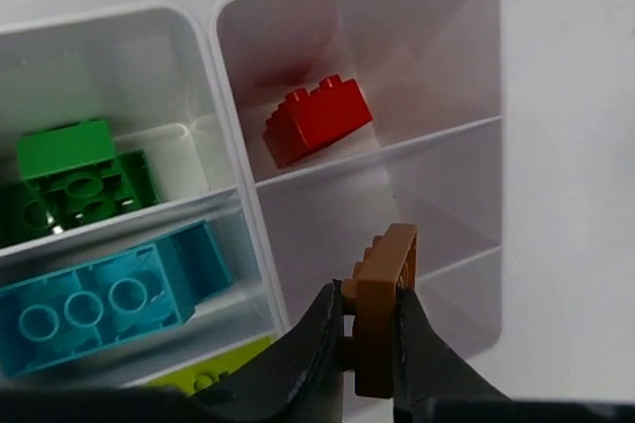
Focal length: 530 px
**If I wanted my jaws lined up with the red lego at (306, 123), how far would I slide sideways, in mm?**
Best guess: 30 mm to the left.

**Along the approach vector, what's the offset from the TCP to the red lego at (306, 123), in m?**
0.09 m more.

